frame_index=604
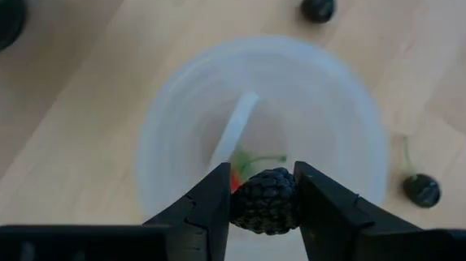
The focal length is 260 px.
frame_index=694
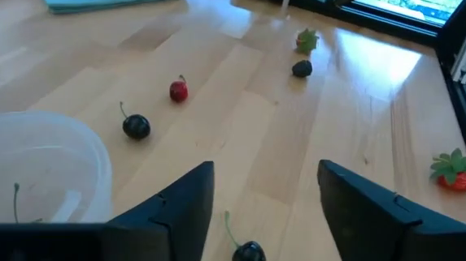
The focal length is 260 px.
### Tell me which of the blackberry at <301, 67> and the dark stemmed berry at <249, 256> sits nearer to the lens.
The dark stemmed berry

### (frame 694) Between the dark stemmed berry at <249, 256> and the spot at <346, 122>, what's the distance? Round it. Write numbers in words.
Twenty-one centimetres

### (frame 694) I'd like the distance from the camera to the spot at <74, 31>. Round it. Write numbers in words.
Thirty-seven centimetres

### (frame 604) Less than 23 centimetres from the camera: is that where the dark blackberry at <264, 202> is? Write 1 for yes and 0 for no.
1

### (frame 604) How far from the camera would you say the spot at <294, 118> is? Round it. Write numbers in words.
Nineteen centimetres

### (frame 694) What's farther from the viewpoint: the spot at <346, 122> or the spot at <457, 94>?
The spot at <457, 94>

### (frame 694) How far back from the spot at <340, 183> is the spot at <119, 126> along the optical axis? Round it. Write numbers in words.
Nineteen centimetres

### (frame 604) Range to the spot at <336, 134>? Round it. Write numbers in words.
Twenty centimetres

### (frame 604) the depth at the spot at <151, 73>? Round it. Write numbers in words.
Nineteen centimetres

